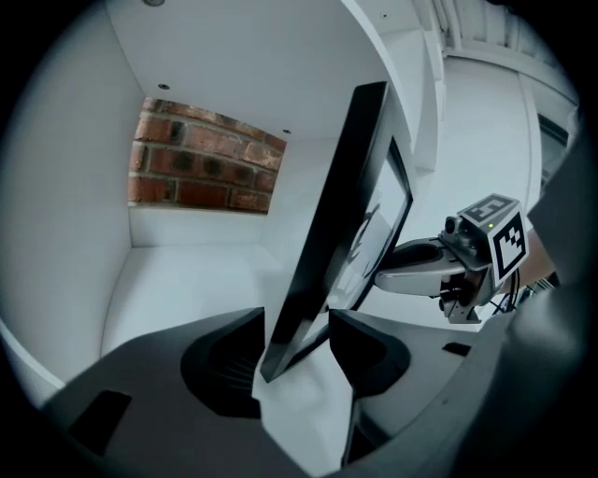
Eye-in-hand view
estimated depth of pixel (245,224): 11.7 inches
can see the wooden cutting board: false
